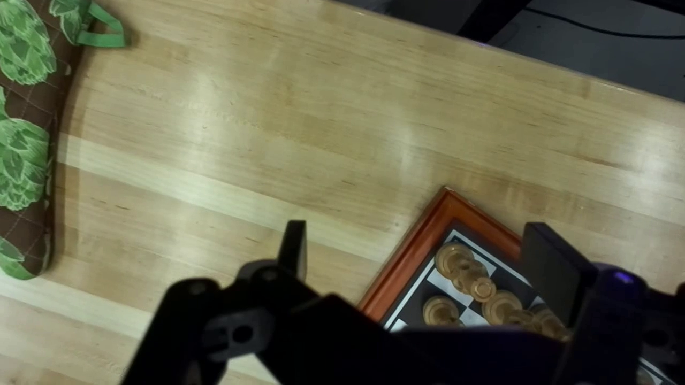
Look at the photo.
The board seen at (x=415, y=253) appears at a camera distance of thirty-two centimetres.
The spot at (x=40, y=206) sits thirty-three centimetres from the camera.
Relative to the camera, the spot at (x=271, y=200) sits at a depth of thirty-four centimetres.
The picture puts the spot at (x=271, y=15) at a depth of thirty-three centimetres.
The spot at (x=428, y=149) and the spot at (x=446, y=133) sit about two centimetres from each other.
